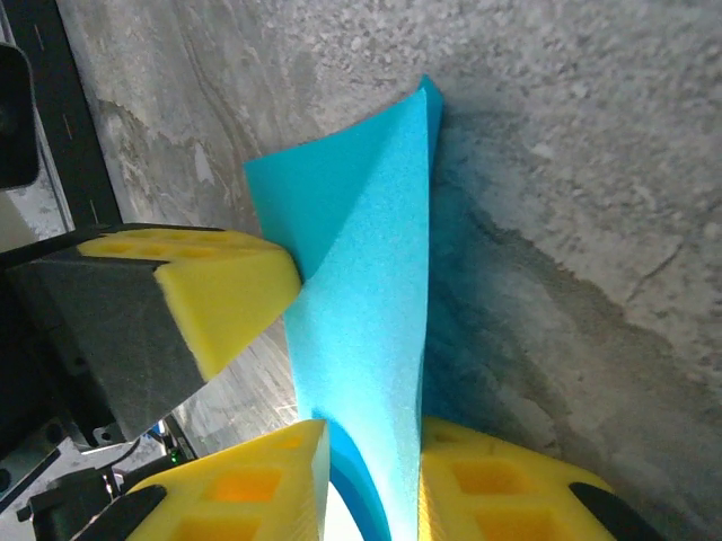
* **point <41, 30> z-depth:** 0.395 m
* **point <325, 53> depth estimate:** 0.101 m
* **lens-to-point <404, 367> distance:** 0.104 m
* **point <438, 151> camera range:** 0.081 m
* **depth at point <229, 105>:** 0.152 m
